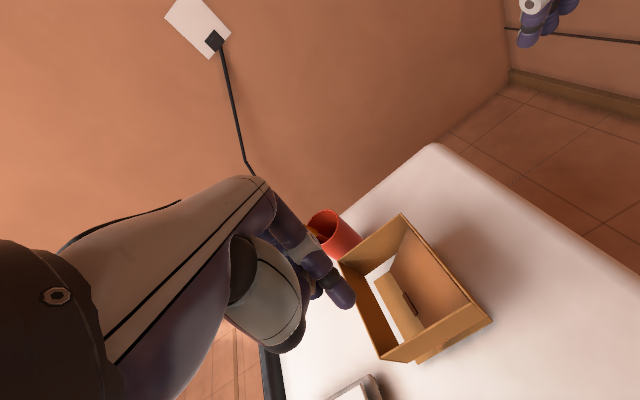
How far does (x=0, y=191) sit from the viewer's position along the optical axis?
1.056 m

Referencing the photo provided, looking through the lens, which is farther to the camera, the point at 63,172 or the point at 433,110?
the point at 433,110

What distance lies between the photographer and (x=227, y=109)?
112.2 cm

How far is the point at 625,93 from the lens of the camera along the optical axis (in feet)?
3.376

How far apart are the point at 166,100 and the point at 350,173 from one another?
3.382ft

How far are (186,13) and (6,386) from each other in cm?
118.4

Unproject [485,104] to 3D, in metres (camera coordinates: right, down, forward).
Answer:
(1.030, -0.595, 1.525)

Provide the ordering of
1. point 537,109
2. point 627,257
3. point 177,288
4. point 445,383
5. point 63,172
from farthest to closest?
point 537,109 > point 63,172 > point 627,257 > point 445,383 > point 177,288

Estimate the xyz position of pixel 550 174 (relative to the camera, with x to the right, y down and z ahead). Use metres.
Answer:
(1.066, -0.118, 1.133)

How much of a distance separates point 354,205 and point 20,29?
3.969 feet

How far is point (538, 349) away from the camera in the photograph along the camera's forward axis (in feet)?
1.026

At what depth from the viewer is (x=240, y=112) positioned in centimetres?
114.7

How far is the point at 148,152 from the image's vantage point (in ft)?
3.724

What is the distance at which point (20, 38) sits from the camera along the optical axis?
0.804 m

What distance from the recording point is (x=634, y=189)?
94.0 cm

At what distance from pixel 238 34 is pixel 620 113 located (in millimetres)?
1663

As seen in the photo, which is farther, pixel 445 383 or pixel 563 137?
pixel 563 137

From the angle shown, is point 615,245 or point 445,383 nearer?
point 445,383

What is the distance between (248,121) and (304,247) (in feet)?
3.843

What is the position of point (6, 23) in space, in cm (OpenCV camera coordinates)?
(-99.3, -55.9, 77.6)

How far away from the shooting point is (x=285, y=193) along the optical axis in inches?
59.68

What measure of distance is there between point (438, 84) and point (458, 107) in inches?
9.71

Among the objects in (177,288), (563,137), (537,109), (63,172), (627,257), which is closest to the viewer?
(177,288)
